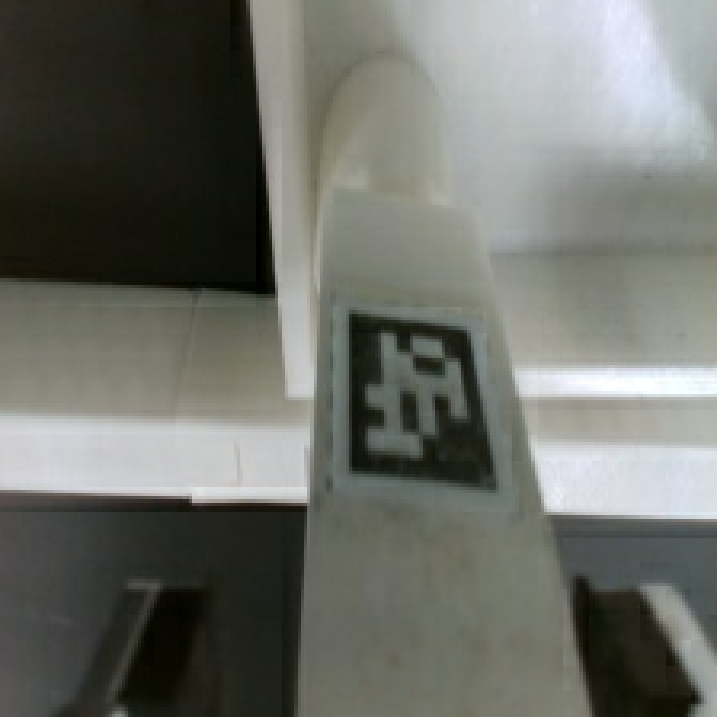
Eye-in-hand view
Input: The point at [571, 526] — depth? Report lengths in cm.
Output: Estimated at 22.3 cm.
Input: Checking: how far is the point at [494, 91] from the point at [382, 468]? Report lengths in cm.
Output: That's roughly 8.2 cm.
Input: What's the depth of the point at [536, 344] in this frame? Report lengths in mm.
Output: Approximately 138 mm.
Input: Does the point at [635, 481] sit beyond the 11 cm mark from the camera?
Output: Yep
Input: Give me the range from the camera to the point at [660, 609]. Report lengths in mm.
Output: It's 90 mm away.
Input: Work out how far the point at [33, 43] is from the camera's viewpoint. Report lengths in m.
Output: It's 0.126 m away.
